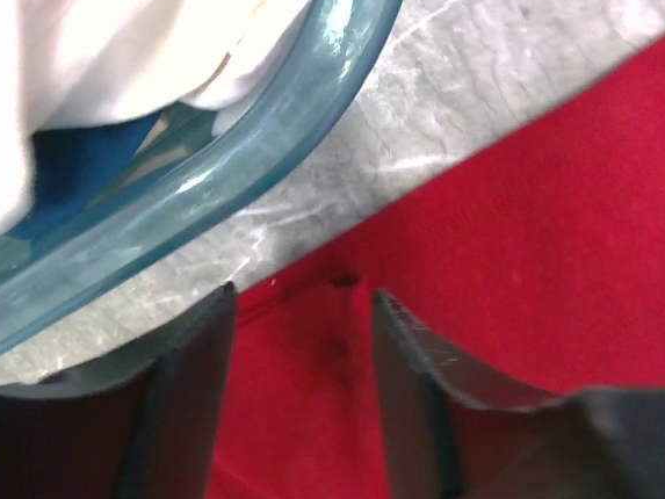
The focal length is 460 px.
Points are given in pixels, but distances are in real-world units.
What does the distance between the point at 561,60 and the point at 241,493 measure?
23.5 centimetres

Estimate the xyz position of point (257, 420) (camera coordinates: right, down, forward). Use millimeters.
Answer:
(-35, 78, 207)

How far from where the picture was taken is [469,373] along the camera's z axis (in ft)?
0.274

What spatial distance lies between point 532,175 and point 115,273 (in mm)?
154

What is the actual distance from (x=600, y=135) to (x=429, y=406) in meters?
0.156

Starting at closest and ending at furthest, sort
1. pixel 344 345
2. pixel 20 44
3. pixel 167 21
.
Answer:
pixel 20 44 < pixel 167 21 < pixel 344 345

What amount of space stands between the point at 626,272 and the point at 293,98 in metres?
0.175

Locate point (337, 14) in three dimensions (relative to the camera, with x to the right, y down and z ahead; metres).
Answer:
(0.001, -0.044, 0.084)

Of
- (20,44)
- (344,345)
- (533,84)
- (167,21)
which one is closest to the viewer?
(20,44)

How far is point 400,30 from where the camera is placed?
0.161 m

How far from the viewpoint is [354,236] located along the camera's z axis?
0.606 feet

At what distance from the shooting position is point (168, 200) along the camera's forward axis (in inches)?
3.65

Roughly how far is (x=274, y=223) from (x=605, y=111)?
0.134 m

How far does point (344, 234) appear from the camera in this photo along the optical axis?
0.185m

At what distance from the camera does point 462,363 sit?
8.9cm

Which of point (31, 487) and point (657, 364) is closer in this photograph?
point (31, 487)

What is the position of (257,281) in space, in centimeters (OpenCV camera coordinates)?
(-3.2, 1.3, 19.1)

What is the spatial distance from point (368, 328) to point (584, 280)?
9.5 centimetres

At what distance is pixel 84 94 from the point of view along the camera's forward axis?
0.113m

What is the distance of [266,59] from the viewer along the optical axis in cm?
9.2

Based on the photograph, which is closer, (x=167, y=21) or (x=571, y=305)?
(x=167, y=21)

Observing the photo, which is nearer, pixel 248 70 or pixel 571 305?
pixel 248 70

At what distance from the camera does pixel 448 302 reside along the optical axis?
19.6cm
